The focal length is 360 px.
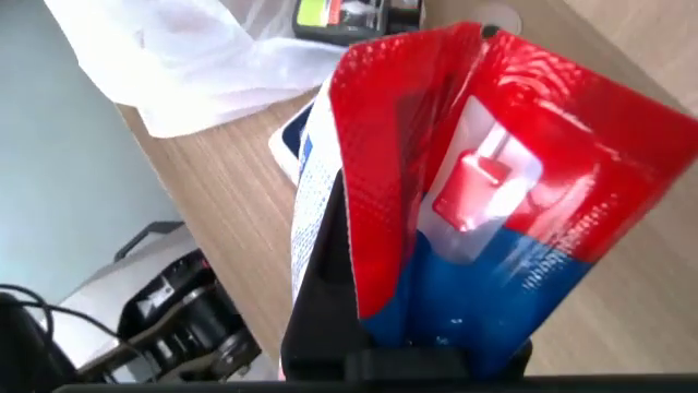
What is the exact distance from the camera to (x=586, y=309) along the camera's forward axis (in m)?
0.318

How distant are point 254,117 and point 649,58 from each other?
1.287ft

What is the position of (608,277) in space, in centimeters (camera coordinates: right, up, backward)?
(24.2, -8.0, -32.5)

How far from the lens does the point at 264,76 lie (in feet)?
1.175

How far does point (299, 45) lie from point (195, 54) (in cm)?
10.0

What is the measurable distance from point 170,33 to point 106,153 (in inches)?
42.49

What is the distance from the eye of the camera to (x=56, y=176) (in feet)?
3.807

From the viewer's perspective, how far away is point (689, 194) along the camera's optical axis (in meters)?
0.342

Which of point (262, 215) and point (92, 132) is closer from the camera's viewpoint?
point (262, 215)

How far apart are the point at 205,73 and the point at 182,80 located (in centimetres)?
2.2

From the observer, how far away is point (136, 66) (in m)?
0.303

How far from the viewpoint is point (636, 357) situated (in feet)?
1.003

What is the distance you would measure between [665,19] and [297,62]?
1.093 ft

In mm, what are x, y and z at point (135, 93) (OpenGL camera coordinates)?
(-196, 91, -323)

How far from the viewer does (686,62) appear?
308 millimetres

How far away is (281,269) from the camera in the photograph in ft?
1.106

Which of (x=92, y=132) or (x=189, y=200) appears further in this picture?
(x=92, y=132)

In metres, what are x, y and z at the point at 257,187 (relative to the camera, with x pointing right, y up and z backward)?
(-0.092, 0.006, -0.360)

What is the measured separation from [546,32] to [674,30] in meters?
0.119

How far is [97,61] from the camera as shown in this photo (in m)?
0.293

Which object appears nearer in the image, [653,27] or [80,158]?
[653,27]
